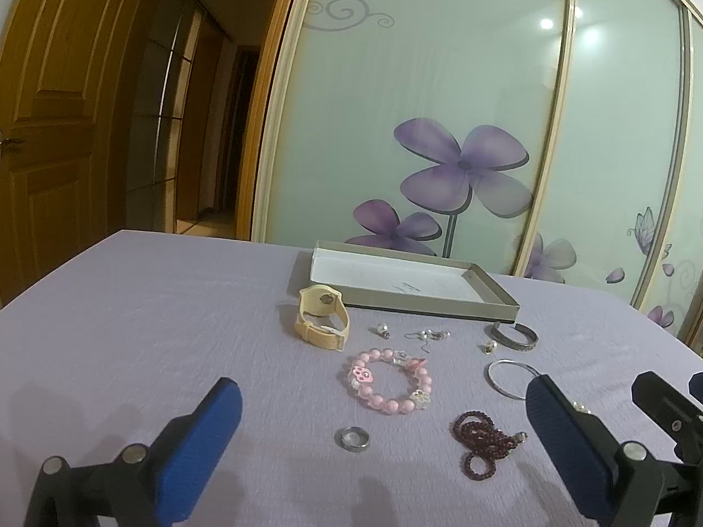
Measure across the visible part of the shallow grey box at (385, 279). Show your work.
Real span: about 31.1 cm
Edge pixels: (310, 269), (513, 298)
Apparent span = sqrt((513 - 310)^2 + (298 - 269)^2) = 205 px
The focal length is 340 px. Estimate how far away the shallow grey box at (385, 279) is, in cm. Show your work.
Depth = focal length * real span / apparent span = 340 * 31.1 / 205 = 51.6 cm
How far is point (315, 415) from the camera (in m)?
0.244
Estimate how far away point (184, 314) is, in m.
0.325
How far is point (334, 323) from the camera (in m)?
0.381
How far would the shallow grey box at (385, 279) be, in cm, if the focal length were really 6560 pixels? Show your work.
Depth = focal length * real span / apparent span = 6560 * 31.1 / 205 = 995.2 cm
